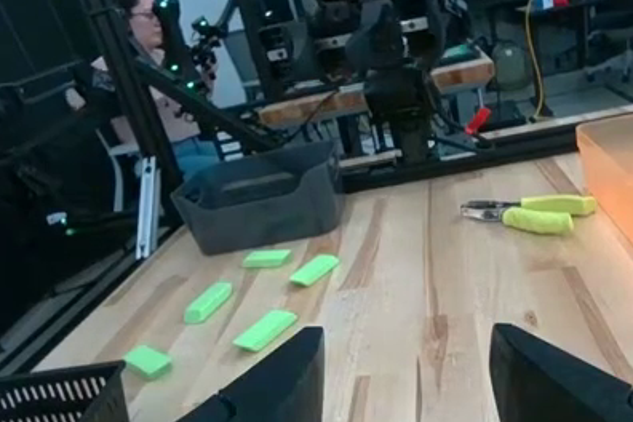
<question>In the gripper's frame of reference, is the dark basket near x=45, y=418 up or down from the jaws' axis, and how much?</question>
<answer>down by 17.1 centimeters</answer>
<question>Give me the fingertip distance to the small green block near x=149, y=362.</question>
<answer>37.8 centimeters</answer>
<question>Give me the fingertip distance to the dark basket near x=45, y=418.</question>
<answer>36.3 centimeters</answer>
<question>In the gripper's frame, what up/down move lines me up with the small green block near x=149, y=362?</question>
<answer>down by 16.6 centimeters</answer>
